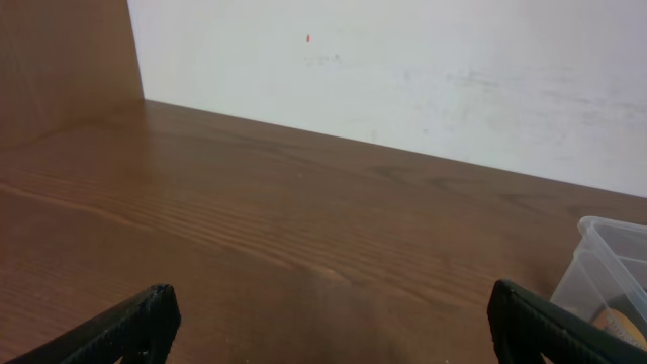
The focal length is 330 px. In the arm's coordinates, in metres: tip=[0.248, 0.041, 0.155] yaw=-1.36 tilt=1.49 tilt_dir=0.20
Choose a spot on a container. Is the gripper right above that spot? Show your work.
Container: pixel (601, 293)
Going straight down, the gripper lands: below the picture
Error right in the picture ~ 0.213 m
Error up in the picture ~ 0.099 m
Picture right, in the arm's axes = (cos(yaw), sin(yaw)) = (cos(-1.36), sin(-1.36)) = (0.209, -0.978)
Picture up, in the arm's axes = (-sin(yaw), cos(yaw)) = (0.978, 0.209)
Move = error right * picture right + error up * picture up = 0.213 * (0.209, -0.978) + 0.099 * (0.978, 0.209) = (0.141, -0.188) m
Goal = tip + move = (0.248, 0.041) + (0.141, -0.188) = (0.389, -0.147) m
Distance to move = sqrt(0.141**2 + (-0.188)**2) = 0.235 m
Lined up (within 0.02 m)? 0.235 >= 0.02, so no
